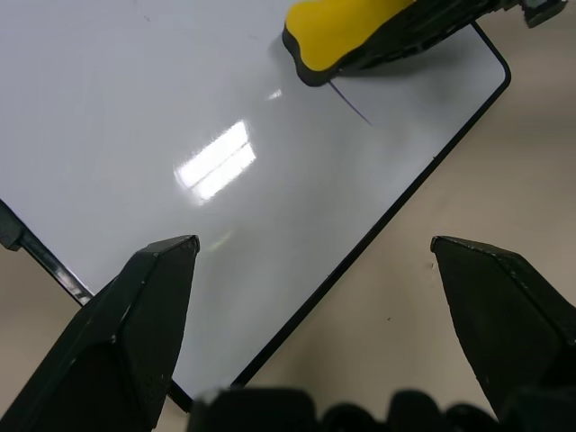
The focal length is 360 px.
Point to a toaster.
not found

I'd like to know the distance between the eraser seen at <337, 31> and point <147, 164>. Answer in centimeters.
9.6 centimeters

